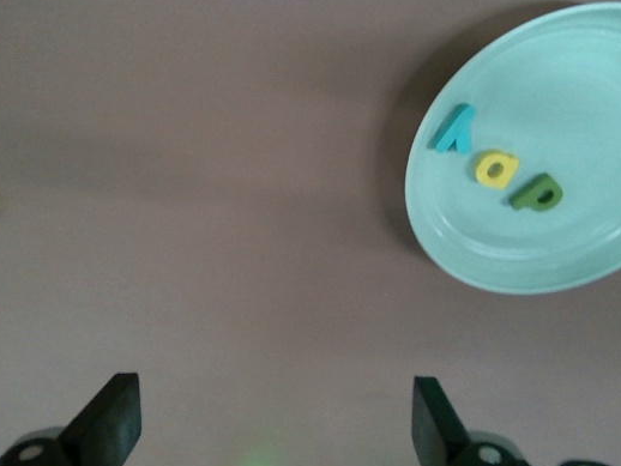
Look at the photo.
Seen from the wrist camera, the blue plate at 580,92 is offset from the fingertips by 18.1 cm to the right.
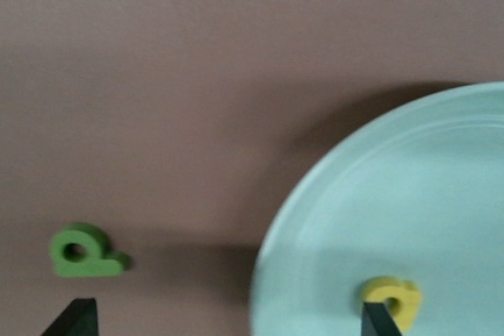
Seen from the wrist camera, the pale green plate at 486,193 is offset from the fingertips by 11.0 cm to the right.
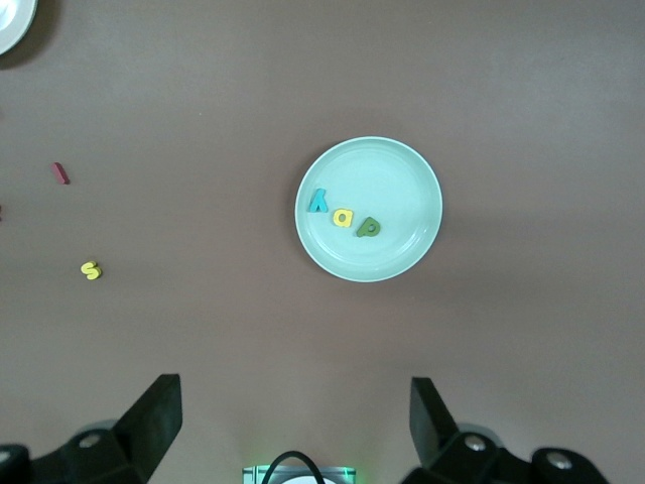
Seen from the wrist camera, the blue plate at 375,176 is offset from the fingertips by 8.3 cm to the right.
